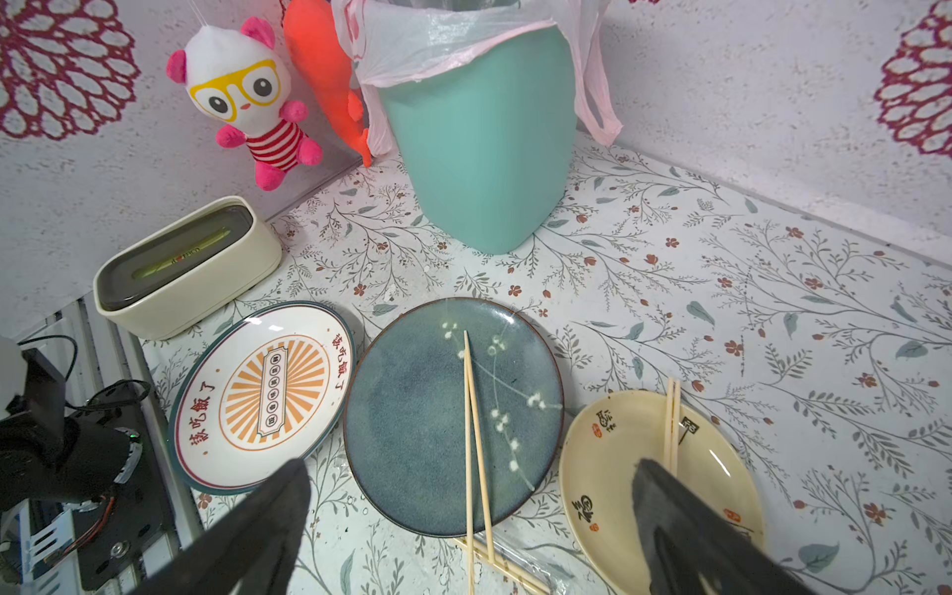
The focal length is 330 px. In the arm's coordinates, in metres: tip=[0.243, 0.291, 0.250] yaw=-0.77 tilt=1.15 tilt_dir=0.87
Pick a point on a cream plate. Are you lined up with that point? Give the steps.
Cream plate: at (618, 464)
Where the gripper would land, going straight down: (515, 548)
Offset right in the picture ≈ 0.096 m
Offset up in the picture ≈ 0.057 m
Picture right, in the arm's axes = (cos(yaw), sin(yaw)) = (cos(-0.77), sin(-0.77)) = (0.718, -0.696)
Picture up, in the arm's axes = (-sin(yaw), cos(yaw)) = (0.696, 0.718)
Move = offset right × picture right + offset up × picture up = 0.096 × (0.718, -0.696) + 0.057 × (0.696, 0.718) = (0.109, -0.026) m
New position = tip + move = (0.243, 0.291) + (0.109, -0.026) = (0.352, 0.265) m
Distance to move = √(0.109² + (-0.026)²) = 0.112 m
Lined up (within 0.02 m)? 0.112 ≥ 0.02, so no
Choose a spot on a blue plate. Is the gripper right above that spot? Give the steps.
Blue plate: at (412, 412)
Where the gripper would land, going straight down: (515, 548)
Offset right in the picture ≈ -0.097 m
Offset up in the picture ≈ 0.104 m
Picture right, in the arm's axes = (cos(yaw), sin(yaw)) = (cos(-0.77), sin(-0.77)) = (0.718, -0.696)
Picture up, in the arm's axes = (-sin(yaw), cos(yaw)) = (0.696, 0.718)
Move = offset right × picture right + offset up × picture up = -0.097 × (0.718, -0.696) + 0.104 × (0.696, 0.718) = (0.003, 0.142) m
New position = tip + move = (0.243, 0.291) + (0.003, 0.142) = (0.246, 0.433) m
Distance to move = √(0.003² + 0.142²) = 0.142 m
Lined up (within 0.02 m)? 0.142 ≥ 0.02, so no
